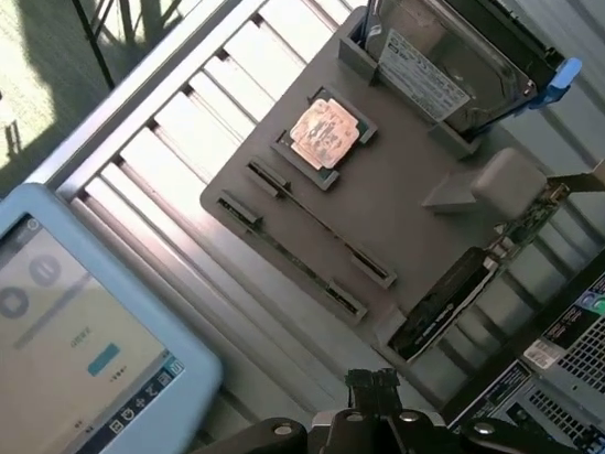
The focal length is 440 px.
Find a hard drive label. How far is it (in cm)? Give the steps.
Pixel: (404, 65)
Edges: (384, 48), (454, 111)
Span in pixels = √((454 - 384)² + (111 - 48)²) = 94 px
Actual span ≈ 6.2 cm
Depth = focal length × actual span / span in pixels = 440 × 6.2 / 94 = 29.0 cm
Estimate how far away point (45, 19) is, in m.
1.121
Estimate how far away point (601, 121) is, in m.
0.366
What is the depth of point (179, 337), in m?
0.320
